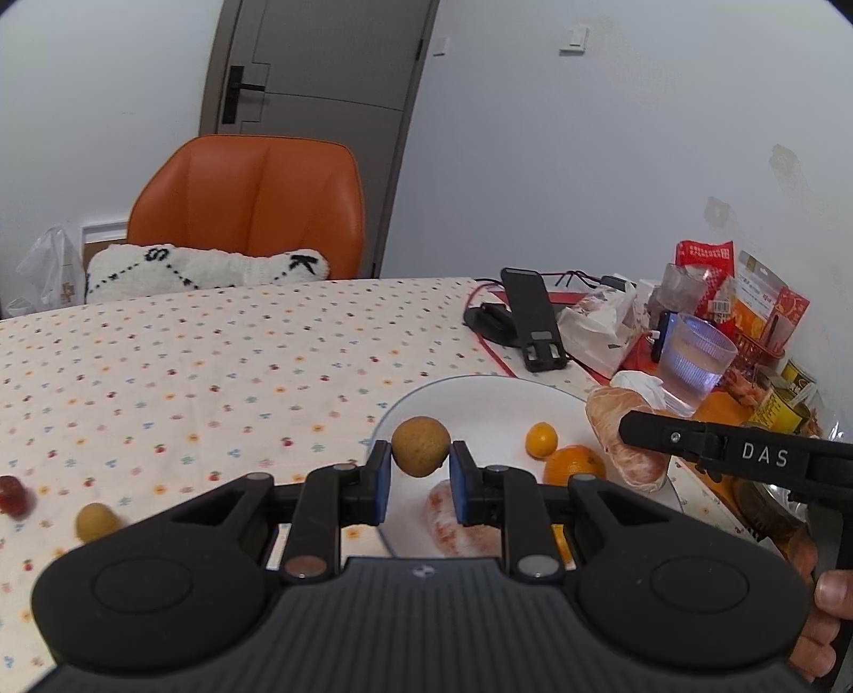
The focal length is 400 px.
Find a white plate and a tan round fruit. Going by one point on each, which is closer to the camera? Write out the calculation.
White plate: pixel (490, 412), depth ~ 28.2 cm
Tan round fruit: pixel (419, 441), depth ~ 15.6 cm
Compare the depths: 15.6 < 28.2
Closer: tan round fruit
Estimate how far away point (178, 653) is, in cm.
3.4
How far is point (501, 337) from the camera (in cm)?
43.1
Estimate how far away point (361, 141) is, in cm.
148.9
